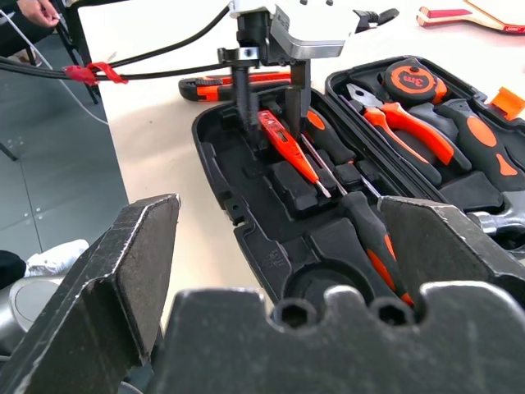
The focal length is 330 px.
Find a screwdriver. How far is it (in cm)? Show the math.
Location: (372, 234)
Endpoints: (352, 223), (373, 211)
Size in pixels = sqrt((373 - 352)^2 + (223 - 211)^2) = 24 px
Physical size: about 1.8 cm
Depth = focal length * physical size / size in pixels = 330 * 1.8 / 24 = 24.8 cm
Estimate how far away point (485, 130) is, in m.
0.286
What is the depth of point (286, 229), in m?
0.250
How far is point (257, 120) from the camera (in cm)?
29.1
